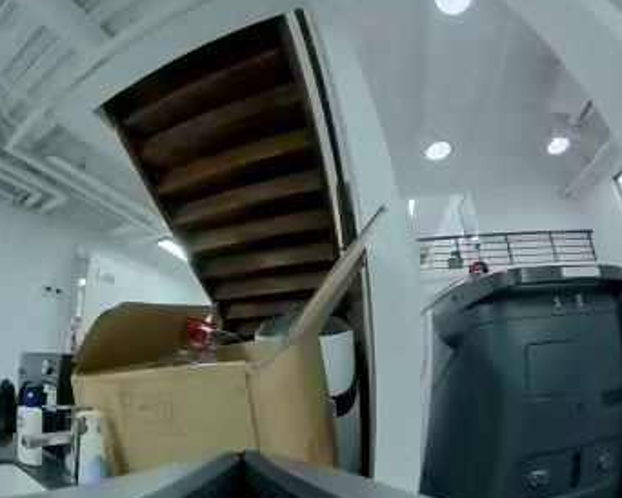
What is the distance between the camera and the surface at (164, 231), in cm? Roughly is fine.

284

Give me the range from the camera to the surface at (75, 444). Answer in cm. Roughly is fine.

33

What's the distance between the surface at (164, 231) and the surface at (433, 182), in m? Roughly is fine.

5.04

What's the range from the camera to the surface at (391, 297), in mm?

602

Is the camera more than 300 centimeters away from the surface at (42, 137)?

no

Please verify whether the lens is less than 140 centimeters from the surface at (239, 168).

no

